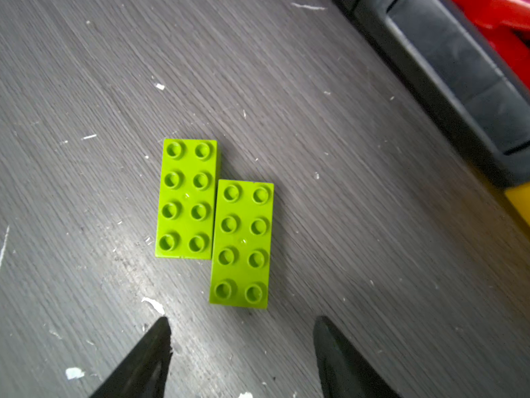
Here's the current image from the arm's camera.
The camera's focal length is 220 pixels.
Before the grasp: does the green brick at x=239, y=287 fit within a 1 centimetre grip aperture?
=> No
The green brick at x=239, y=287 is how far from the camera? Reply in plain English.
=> The estimated depth of the green brick at x=239, y=287 from the camera is 0.120 metres.
